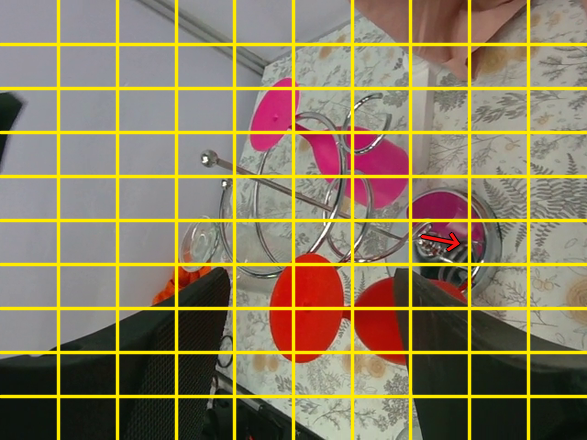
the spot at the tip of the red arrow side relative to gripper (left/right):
right
